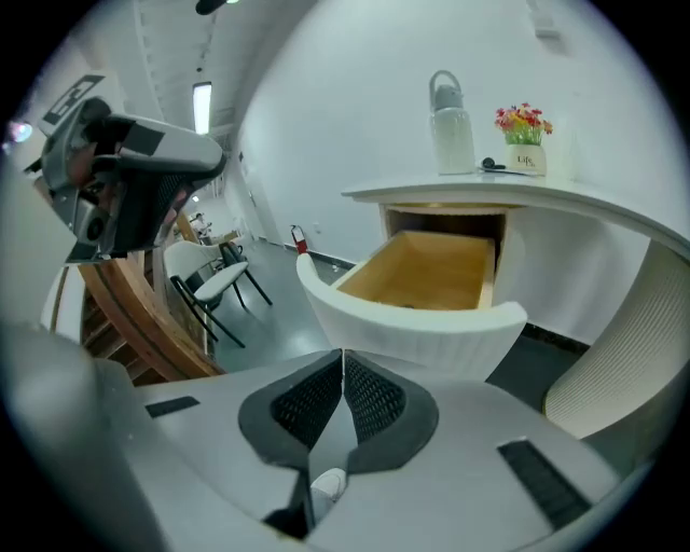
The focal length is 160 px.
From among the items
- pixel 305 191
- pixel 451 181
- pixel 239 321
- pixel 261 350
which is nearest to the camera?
pixel 451 181

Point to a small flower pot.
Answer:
(522, 127)

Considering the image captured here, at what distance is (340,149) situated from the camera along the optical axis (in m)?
0.900

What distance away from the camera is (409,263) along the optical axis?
0.420 meters

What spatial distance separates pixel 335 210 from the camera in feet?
4.107

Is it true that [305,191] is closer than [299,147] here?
No

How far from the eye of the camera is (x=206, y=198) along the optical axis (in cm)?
364.5

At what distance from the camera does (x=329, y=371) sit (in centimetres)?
9.1

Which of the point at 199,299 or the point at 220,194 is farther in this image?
the point at 220,194

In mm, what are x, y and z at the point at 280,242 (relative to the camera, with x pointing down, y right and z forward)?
(-548, -1114, 2687)

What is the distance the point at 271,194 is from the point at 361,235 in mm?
1645

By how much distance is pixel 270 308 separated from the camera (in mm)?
1288

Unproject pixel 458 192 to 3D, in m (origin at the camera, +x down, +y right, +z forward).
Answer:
(-0.091, 0.126, 0.150)

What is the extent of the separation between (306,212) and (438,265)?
4.920 ft

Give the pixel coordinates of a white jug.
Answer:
(451, 108)

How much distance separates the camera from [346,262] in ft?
4.932

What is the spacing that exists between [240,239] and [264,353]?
14.333 feet

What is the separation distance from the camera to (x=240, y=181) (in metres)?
2.884

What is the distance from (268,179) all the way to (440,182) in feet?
7.611
